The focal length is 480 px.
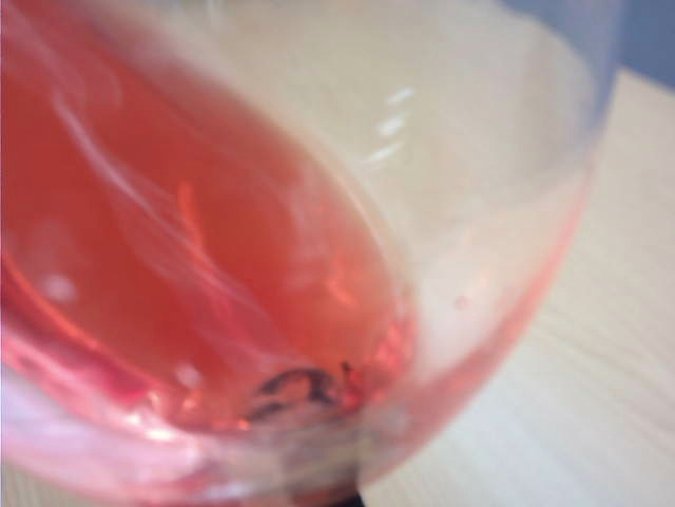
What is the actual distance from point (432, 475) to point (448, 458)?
0.044 ft

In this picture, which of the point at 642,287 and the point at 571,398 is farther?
the point at 642,287

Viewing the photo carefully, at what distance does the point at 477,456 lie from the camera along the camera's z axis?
0.856 feet

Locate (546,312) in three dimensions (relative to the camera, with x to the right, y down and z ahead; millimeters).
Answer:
(143, 42, 337)

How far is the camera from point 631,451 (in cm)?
27.1

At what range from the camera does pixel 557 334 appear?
0.325m

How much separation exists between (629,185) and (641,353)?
0.204 m

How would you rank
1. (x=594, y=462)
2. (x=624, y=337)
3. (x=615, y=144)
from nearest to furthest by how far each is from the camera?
1. (x=594, y=462)
2. (x=624, y=337)
3. (x=615, y=144)

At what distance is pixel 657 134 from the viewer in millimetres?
533

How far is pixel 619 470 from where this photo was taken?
26.2 cm

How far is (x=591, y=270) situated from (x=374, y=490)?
0.790 feet

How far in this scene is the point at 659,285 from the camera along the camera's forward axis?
0.366m

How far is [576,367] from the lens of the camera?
1.010ft

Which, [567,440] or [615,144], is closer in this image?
[567,440]

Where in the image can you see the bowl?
(265, 264)

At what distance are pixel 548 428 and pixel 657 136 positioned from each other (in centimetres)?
40.9

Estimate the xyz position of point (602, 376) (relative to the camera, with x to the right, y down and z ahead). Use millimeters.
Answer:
(164, 79, 304)

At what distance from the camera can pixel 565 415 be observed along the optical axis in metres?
0.283
